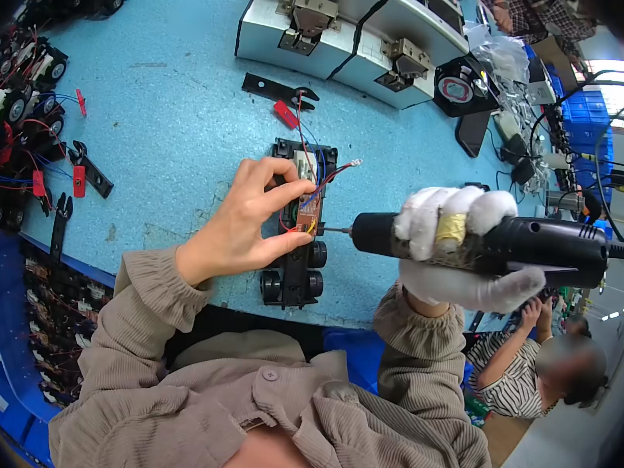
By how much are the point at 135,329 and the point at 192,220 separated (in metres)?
0.142

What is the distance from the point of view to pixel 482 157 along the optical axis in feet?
1.352

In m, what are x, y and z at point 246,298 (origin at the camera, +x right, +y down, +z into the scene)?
(-0.081, 0.081, 0.284)

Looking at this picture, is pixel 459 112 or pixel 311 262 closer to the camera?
pixel 311 262

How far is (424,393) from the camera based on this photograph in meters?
0.199

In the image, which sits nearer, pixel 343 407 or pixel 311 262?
pixel 343 407

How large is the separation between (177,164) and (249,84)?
0.127 metres

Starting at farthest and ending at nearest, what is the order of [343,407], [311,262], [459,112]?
[459,112], [311,262], [343,407]

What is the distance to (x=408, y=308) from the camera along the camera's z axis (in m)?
0.230

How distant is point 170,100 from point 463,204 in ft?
1.006

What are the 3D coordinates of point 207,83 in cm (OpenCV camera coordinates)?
(-12.3, -18.1, 22.8)

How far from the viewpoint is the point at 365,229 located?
0.191 m

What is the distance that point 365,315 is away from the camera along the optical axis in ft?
1.164

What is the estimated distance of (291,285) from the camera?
10.96 inches

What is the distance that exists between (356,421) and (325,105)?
0.351 metres

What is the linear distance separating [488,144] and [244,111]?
1.698 ft

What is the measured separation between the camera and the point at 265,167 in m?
0.213

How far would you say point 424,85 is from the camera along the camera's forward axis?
241mm

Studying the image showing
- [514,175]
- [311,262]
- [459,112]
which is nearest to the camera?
[311,262]

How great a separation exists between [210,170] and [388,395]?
0.342 meters

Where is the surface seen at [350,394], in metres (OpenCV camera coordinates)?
(0.039, 0.157, 0.196)

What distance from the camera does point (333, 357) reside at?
0.386m
